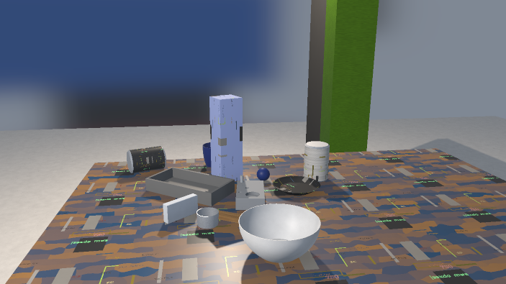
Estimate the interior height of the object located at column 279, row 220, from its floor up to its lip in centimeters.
6.6
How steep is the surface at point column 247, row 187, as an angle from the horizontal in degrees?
0
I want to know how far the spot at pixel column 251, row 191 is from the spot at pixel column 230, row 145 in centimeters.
18.1
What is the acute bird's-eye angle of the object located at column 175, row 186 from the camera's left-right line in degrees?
29
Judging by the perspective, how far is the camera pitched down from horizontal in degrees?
15
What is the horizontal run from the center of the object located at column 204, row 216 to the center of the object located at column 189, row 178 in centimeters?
21.4
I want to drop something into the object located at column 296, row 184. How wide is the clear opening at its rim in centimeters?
12.9
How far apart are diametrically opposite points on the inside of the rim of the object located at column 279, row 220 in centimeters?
16.1
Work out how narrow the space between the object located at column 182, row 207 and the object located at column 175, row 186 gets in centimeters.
4.1
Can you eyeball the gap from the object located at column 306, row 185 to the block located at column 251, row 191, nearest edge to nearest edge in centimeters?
2.6
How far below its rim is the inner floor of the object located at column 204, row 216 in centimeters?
2.3
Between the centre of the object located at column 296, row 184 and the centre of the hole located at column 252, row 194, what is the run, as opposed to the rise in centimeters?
16.5
